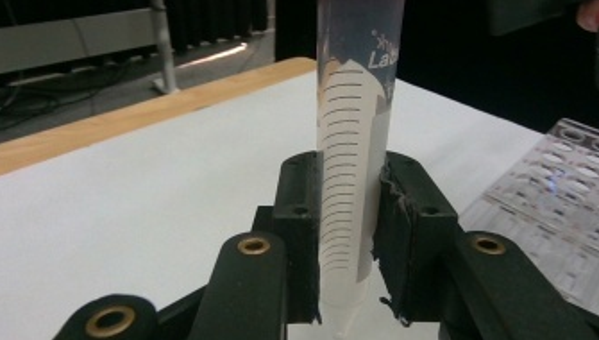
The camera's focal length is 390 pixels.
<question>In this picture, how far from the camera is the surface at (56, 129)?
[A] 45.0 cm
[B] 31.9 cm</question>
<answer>A</answer>
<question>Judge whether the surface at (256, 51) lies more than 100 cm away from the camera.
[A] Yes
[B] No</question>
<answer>A</answer>
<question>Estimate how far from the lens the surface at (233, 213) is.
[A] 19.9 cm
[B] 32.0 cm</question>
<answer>B</answer>
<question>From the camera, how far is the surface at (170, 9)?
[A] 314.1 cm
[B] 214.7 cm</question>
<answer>B</answer>
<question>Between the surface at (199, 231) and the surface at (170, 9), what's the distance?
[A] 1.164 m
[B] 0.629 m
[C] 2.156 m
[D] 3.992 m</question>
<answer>C</answer>
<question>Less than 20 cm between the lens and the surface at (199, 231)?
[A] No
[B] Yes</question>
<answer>A</answer>
